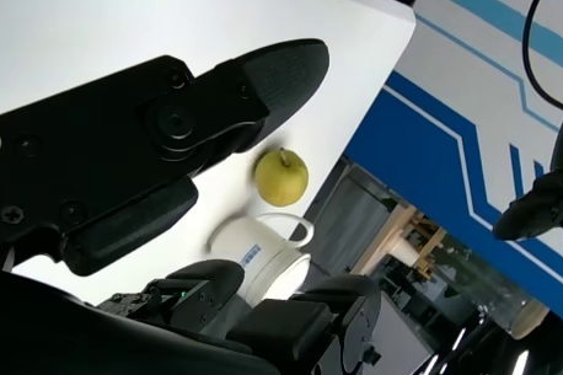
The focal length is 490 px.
Confirm or deny: the yellow-green fruit at (280,171) is wider than 3 cm.
yes

What's the camera's distance to the yellow-green fruit at (280,171)?
54.9 cm

